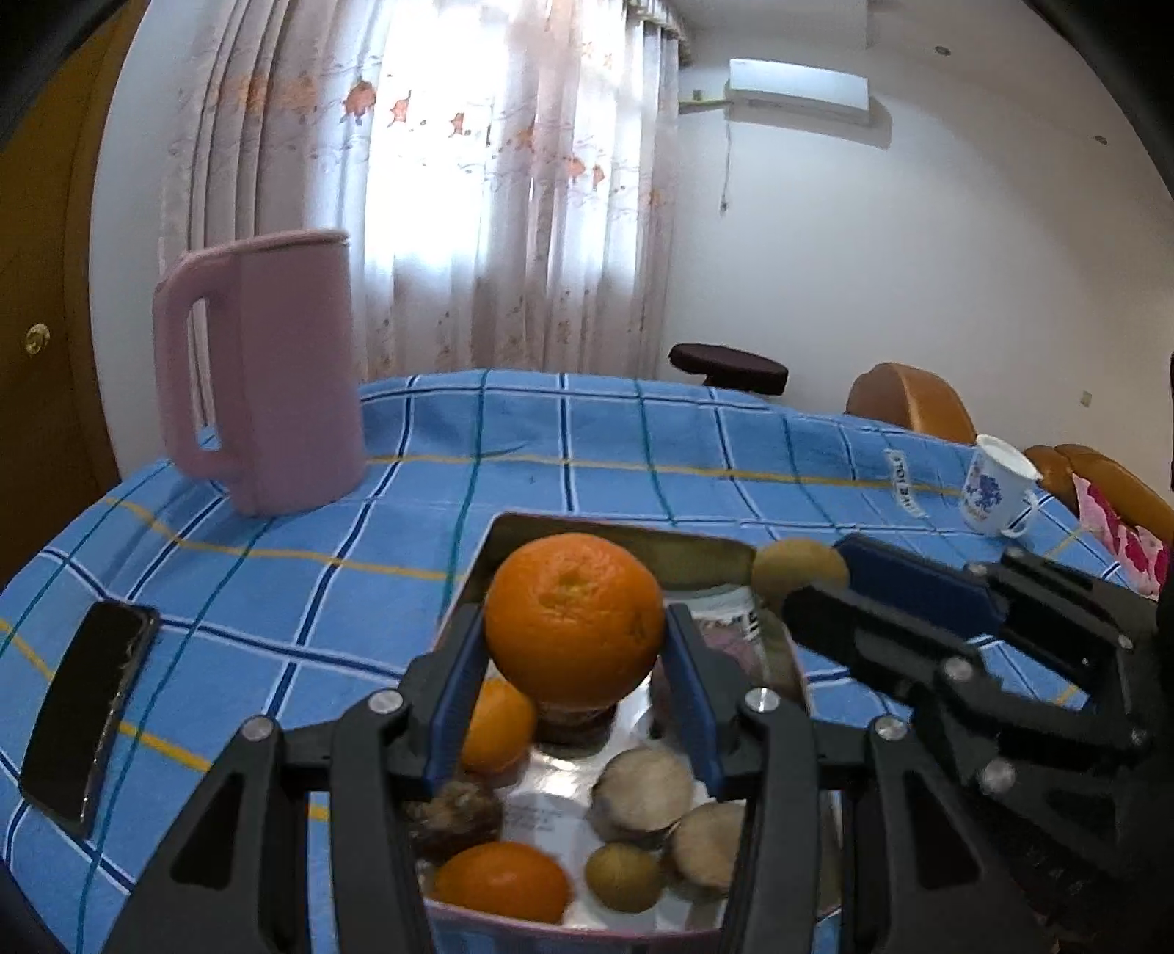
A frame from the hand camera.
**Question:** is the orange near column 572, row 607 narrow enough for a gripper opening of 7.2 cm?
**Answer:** Yes.

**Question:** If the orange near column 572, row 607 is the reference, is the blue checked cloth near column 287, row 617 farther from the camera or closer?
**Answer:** Farther.

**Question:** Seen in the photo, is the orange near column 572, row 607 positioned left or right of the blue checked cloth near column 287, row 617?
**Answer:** Right.

